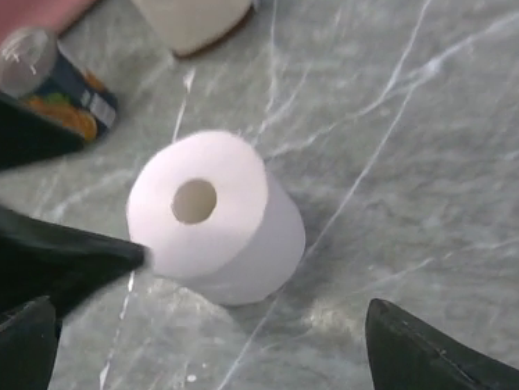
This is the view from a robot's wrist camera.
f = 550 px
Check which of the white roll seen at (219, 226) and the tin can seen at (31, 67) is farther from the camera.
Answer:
The tin can
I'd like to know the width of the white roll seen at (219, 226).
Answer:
4.2 inches
